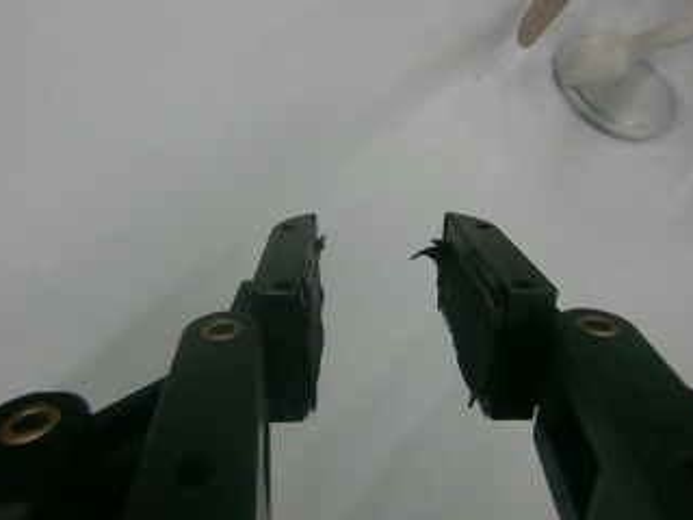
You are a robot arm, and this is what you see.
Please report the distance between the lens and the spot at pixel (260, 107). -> Approximately 21.6 centimeters.
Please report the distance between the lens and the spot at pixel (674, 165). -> Approximately 25.2 centimeters.
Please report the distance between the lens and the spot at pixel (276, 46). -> Approximately 22.8 centimeters.
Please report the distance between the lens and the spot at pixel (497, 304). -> Approximately 7.9 centimeters.
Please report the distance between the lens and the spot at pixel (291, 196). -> Approximately 20.4 centimeters.
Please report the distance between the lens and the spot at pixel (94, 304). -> Approximately 17.3 centimeters.
